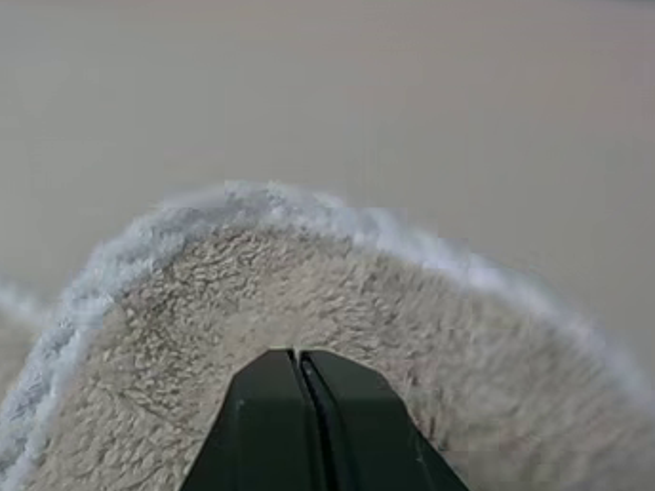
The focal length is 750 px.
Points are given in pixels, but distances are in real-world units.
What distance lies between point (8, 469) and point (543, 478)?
0.246 feet

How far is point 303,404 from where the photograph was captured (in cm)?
7.8

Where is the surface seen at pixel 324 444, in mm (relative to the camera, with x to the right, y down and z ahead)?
(0, 20, 74)

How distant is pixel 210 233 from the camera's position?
0.410ft

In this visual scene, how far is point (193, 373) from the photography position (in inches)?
4.28

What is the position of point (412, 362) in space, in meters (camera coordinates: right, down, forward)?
(0.012, 0.017, 0.110)

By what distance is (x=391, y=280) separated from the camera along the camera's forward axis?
11.8 cm

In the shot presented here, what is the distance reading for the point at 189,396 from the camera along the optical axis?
0.106m

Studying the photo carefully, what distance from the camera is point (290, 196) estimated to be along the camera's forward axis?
0.133 m

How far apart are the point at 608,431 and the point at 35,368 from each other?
0.086 metres

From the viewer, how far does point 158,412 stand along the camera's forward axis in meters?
0.105

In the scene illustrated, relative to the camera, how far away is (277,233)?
0.125 meters

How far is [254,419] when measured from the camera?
75 mm

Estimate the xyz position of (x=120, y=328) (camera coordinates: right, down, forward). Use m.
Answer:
(-0.031, 0.013, 0.111)

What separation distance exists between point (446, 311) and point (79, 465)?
0.058 metres
